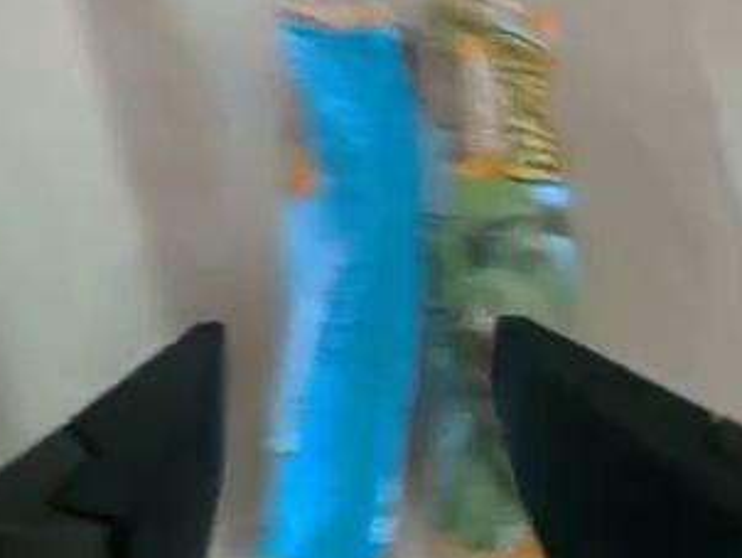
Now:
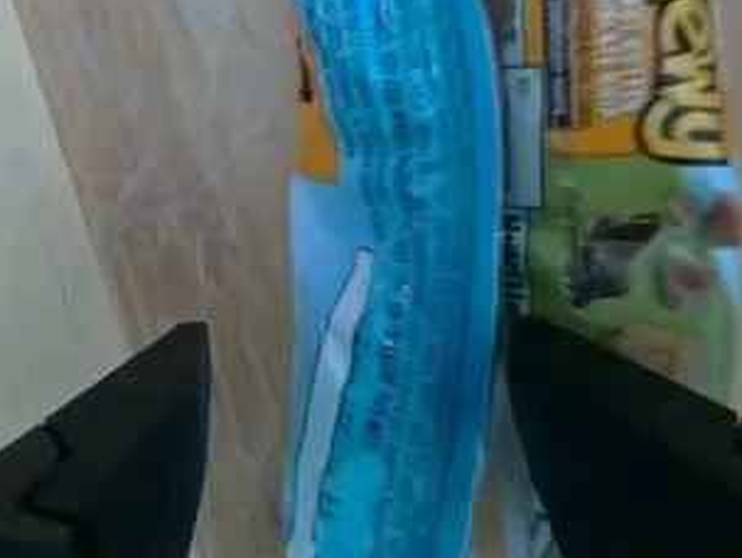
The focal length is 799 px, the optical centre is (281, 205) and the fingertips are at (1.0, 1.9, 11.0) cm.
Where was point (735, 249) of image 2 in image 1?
[567, 238]
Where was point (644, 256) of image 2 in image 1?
[505, 243]
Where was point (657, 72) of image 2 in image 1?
[514, 128]
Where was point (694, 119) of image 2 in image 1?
[538, 157]
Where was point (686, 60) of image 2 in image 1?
[532, 121]
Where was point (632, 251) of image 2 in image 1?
[497, 240]
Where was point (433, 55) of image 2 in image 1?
[376, 117]
